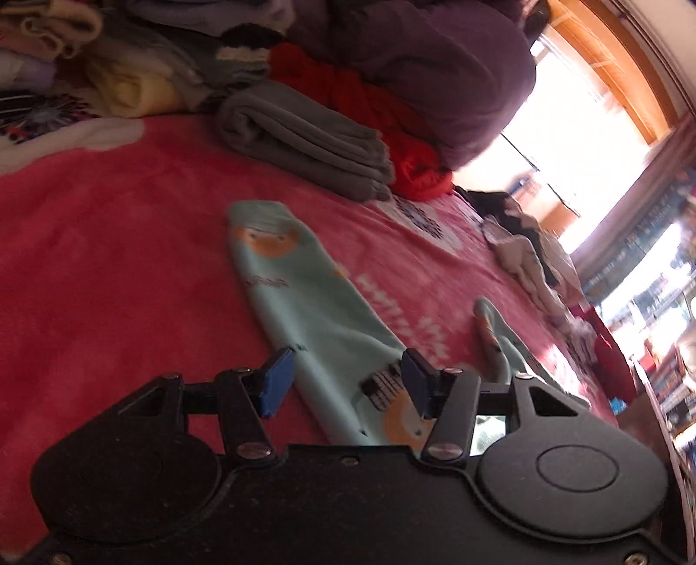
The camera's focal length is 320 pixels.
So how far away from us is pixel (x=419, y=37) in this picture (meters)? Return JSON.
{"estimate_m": 0.425}
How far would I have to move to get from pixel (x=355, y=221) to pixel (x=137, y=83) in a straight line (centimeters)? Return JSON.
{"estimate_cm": 29.6}
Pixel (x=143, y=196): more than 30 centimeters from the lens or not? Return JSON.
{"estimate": false}
